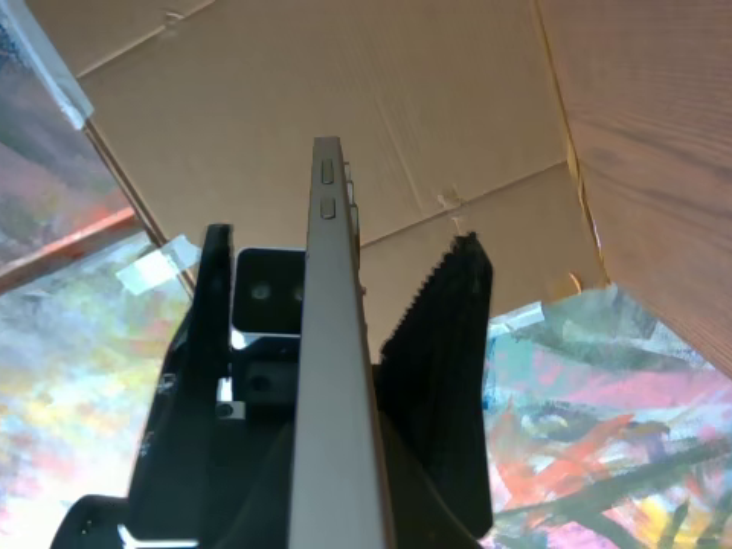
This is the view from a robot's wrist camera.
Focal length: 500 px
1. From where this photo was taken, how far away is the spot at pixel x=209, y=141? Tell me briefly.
67.2 cm from the camera.
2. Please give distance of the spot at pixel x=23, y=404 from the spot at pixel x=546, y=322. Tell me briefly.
Approximately 92.8 cm.
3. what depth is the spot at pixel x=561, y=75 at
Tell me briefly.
63.9 cm, roughly.
